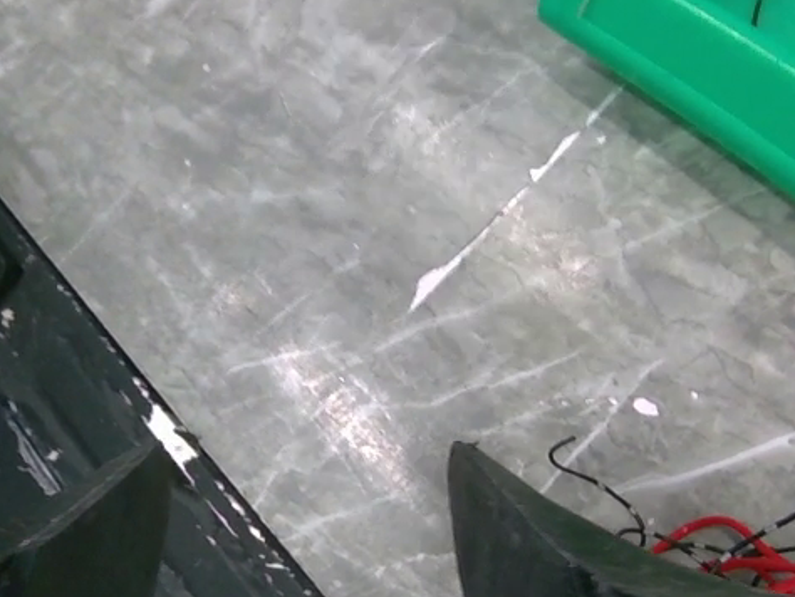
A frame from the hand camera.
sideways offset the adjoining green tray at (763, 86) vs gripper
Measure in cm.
12.6 cm right
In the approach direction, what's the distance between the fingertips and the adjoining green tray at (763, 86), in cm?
About 9.9 cm
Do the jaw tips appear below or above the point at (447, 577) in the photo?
Above
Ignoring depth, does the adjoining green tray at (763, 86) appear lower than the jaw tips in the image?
No
